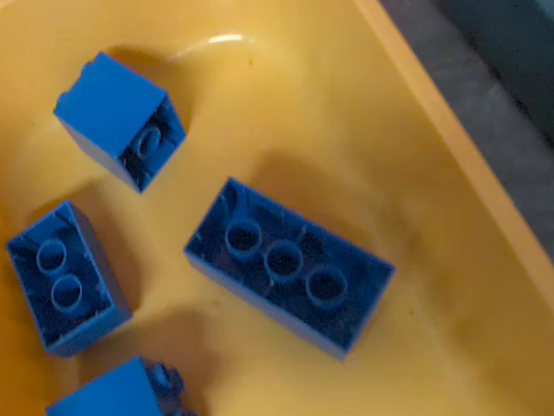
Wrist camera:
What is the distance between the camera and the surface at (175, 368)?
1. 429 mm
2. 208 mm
2.
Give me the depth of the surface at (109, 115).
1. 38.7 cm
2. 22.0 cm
2.
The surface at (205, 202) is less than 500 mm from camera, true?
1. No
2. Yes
2.
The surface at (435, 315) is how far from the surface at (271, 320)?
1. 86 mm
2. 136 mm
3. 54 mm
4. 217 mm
3.
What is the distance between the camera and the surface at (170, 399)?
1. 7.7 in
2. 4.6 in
1.
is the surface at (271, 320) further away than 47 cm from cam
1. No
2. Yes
1.
